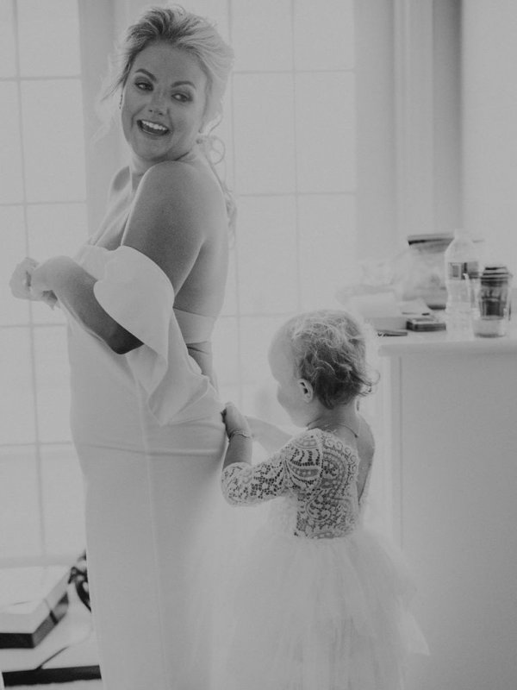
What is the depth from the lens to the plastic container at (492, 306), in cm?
163.9
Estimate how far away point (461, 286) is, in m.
1.828
